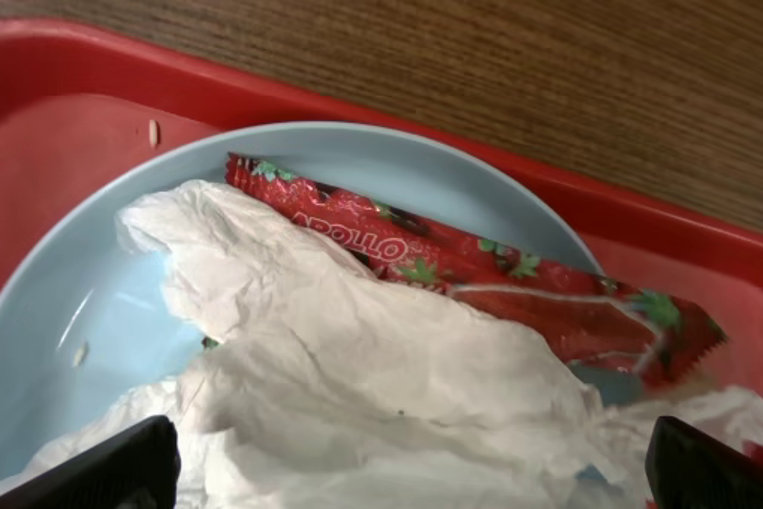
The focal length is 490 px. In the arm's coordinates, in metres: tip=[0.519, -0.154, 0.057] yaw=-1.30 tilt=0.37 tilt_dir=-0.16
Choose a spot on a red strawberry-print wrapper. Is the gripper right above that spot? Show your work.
Red strawberry-print wrapper: at (614, 327)
Spot straight below the gripper: (390, 378)
Error right in the picture: about 0.063 m
Error up in the picture: about 0.014 m
Picture right, in the arm's axes = (cos(yaw), sin(yaw)) = (cos(-1.30), sin(-1.30)) = (0.267, -0.964)
Picture up, in the arm's axes = (-sin(yaw), cos(yaw)) = (0.964, 0.267)
Move = error right * picture right + error up * picture up = 0.063 * (0.267, -0.964) + 0.014 * (0.964, 0.267) = (0.030, -0.057) m
Goal = tip + move = (0.519, -0.154) + (0.030, -0.057) = (0.549, -0.211) m
Distance to move = sqrt(0.030^2 + (-0.057)^2) = 0.064 m
Lined up (within 0.02 m)? 0.064 >= 0.02, so no
